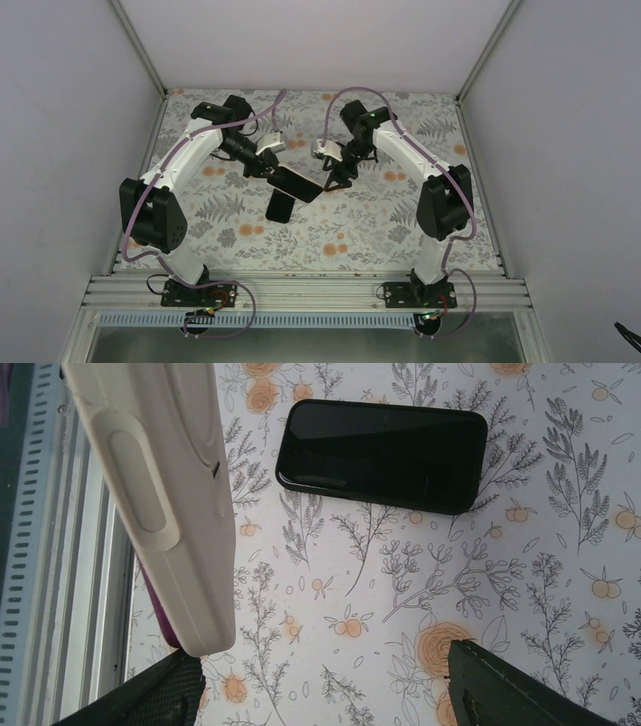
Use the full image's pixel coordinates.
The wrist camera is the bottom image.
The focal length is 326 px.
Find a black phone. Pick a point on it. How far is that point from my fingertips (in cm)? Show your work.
Where the fingertips would meet: pixel (328, 662), depth ≈ 9.5 cm
Black phone: pixel (382, 455), depth ≈ 24.2 cm
Forward = object depth - fingertip depth = 24.2 - 9.5 = 14.7 cm
Right of the fingertips ≈ 4.3 cm
Down from the fingertips ≈ -10.2 cm
Straight-line distance = √(forward² + right² + down²) = √(14.7² + 4.3² + (-10.2)²) = 18.4 cm
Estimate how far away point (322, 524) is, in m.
0.257
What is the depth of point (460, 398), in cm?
24.5
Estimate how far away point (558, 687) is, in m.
0.203
